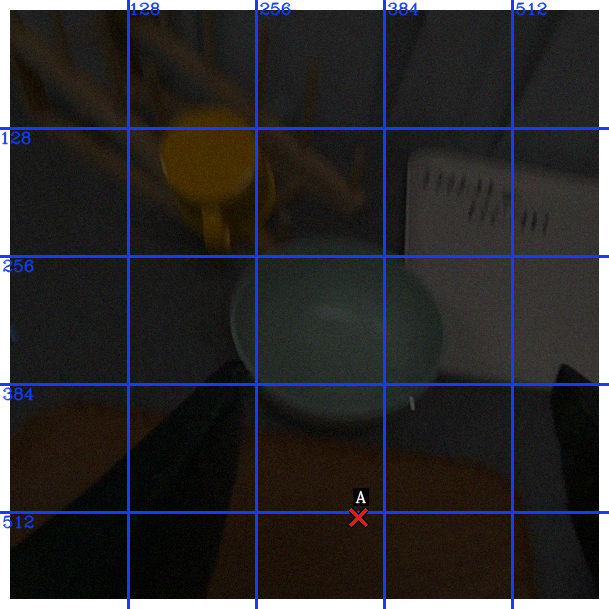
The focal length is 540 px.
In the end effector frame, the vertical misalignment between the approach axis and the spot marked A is 7.8 inches down.
